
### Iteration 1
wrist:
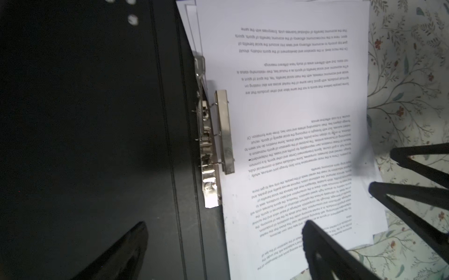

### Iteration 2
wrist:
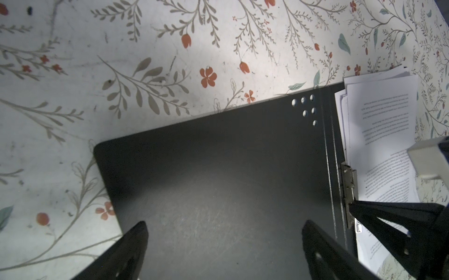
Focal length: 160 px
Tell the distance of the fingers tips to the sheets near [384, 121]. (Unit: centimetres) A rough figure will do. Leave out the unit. 34
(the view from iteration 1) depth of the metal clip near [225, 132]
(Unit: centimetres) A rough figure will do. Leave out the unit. 15
